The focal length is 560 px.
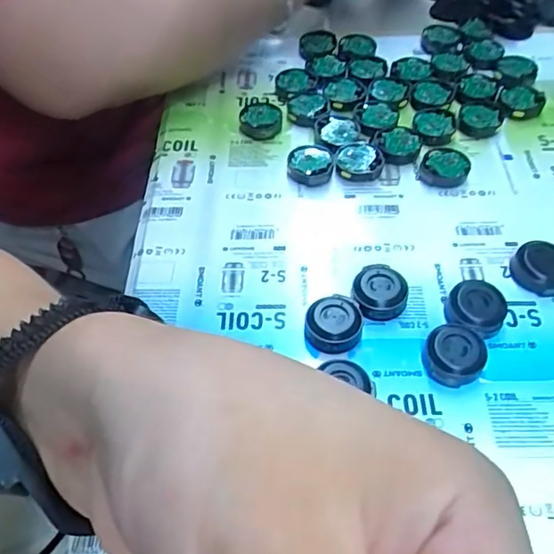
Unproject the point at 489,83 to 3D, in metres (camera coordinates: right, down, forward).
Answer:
(0.154, -0.140, 0.404)

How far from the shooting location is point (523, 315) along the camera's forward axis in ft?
0.977

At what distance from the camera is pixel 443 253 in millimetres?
325

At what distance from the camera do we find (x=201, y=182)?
14.53 inches

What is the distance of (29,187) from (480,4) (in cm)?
44.2

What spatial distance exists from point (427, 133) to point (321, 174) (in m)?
0.081

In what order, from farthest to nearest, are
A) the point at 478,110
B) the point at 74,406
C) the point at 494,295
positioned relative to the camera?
the point at 478,110, the point at 494,295, the point at 74,406

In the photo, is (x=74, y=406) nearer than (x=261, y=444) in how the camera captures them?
No

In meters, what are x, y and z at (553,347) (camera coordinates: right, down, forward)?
(0.141, 0.036, 0.286)

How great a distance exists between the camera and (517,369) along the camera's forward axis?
27.9cm

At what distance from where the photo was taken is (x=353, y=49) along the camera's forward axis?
43.8cm

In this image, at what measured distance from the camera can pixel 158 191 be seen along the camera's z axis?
36.7cm

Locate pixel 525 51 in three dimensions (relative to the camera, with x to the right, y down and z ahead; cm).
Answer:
(19.8, -17.9, 44.3)

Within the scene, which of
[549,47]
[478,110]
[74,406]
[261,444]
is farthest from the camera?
[549,47]

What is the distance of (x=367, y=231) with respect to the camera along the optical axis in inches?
13.49

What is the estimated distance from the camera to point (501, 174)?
363 millimetres

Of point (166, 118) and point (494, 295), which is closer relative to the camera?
point (494, 295)

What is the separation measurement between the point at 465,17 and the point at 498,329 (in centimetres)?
29.3

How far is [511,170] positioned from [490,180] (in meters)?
0.019

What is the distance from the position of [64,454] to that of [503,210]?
0.302 m

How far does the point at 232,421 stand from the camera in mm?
89

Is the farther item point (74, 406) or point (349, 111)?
point (349, 111)

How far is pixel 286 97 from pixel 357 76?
0.055m
